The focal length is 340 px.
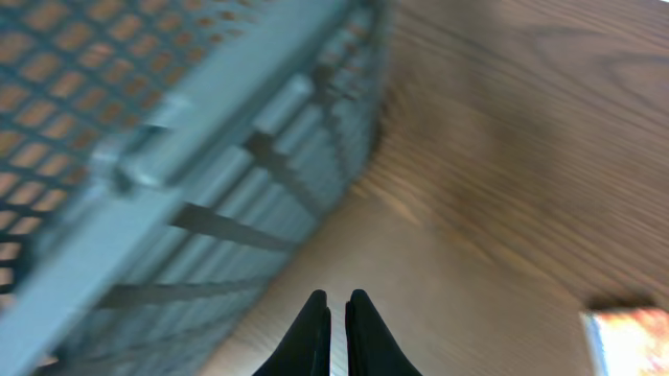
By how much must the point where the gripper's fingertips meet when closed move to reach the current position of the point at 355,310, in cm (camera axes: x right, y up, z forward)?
(0.5, 0.6, -1.7)

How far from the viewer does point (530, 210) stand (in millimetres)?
325

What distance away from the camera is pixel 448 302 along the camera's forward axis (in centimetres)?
31.3

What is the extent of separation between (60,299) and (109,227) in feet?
0.066

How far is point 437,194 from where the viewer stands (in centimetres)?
34.3

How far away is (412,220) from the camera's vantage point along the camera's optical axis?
1.114 ft

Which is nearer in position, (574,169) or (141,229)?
(141,229)

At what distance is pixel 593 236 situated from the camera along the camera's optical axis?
311 millimetres

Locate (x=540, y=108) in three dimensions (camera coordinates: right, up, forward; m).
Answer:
(0.213, 0.085, 0.354)

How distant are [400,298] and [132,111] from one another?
35.4cm

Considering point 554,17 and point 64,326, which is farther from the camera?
point 554,17

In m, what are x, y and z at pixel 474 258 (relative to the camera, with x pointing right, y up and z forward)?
(0.129, -0.066, 0.321)

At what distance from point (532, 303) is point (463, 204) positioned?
10.7cm

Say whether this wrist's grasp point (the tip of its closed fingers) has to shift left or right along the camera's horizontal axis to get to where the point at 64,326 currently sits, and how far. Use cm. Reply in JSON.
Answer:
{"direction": "left", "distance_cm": 6.4}

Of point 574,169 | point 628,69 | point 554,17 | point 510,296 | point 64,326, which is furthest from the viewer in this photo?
point 554,17

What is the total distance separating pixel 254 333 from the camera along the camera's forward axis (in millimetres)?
331

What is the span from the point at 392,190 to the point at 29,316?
0.302 m

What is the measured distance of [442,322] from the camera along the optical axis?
310mm

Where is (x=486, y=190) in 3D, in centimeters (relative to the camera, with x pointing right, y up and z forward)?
(14.8, -0.2, 33.7)

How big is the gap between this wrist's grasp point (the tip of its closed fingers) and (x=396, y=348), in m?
0.036

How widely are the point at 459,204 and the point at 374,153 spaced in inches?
3.99

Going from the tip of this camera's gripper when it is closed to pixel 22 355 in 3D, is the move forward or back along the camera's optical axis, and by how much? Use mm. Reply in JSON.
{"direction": "back", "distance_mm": 17}

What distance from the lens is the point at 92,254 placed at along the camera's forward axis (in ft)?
0.264

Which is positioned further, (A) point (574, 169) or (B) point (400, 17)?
(B) point (400, 17)

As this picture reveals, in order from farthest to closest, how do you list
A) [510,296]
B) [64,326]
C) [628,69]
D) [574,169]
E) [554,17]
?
[554,17] > [628,69] > [574,169] > [510,296] > [64,326]

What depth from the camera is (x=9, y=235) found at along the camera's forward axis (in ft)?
1.119

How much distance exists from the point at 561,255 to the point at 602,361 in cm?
8.8
